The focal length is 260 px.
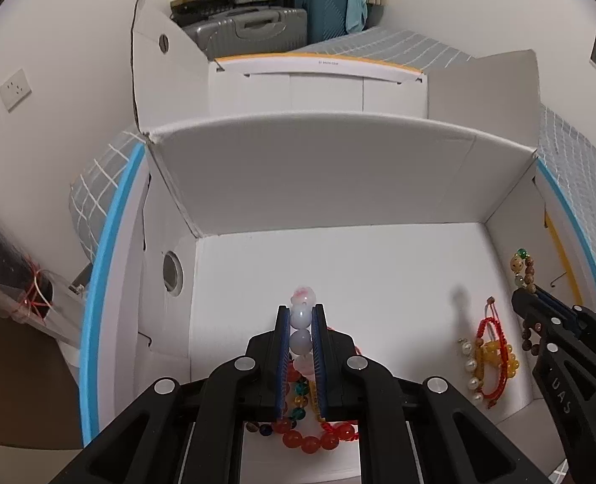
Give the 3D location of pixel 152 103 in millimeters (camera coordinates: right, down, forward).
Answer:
(-102, -98, 142)

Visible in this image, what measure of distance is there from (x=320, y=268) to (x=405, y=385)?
0.521 ft

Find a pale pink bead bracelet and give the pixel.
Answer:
(301,329)

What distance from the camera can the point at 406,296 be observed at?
0.210m

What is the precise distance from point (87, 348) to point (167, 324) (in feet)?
0.272

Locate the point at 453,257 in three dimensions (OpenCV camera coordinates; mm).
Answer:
(159, 15, 231)

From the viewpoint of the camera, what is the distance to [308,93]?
33.3 centimetres

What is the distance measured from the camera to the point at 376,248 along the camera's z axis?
234mm

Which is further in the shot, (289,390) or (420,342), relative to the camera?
(420,342)

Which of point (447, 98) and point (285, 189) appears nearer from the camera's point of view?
point (285, 189)

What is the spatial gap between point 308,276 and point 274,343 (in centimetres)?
13.2

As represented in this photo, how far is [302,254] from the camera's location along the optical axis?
22.8 cm

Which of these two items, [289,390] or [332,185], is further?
[332,185]

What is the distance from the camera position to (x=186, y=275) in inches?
7.87

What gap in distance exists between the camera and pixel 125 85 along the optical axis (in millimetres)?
545

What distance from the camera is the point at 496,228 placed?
0.235 meters

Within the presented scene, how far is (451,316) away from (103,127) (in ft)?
3.020

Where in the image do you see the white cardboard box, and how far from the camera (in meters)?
[343,179], 0.192 meters

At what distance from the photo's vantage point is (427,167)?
0.600ft
